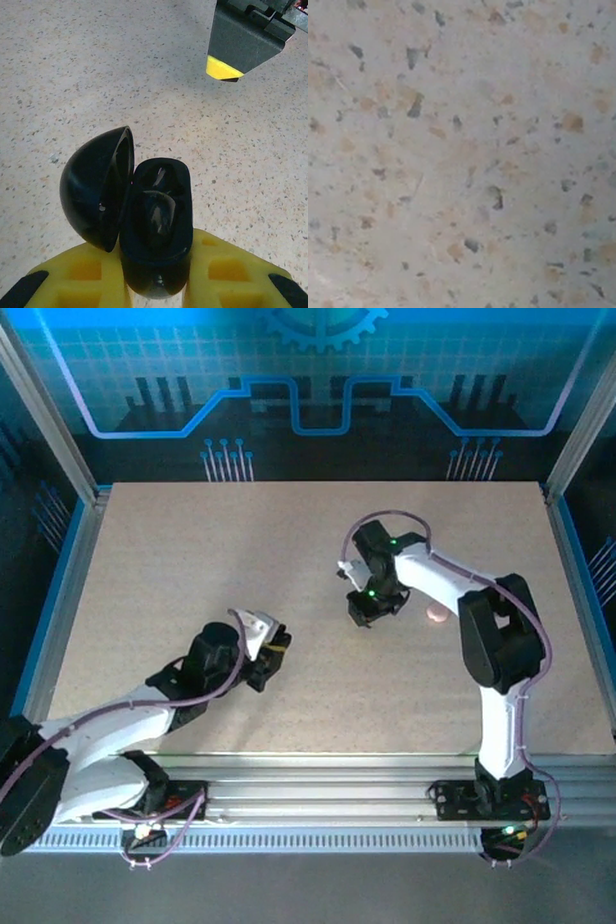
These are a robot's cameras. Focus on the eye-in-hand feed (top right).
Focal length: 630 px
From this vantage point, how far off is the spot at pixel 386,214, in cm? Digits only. 12.1
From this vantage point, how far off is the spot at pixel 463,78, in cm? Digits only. 11.2
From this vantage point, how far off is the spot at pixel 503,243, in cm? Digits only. 11.6
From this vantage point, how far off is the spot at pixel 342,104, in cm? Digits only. 11.9
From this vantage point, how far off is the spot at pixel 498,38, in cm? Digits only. 11.0
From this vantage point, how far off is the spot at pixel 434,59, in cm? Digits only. 11.3
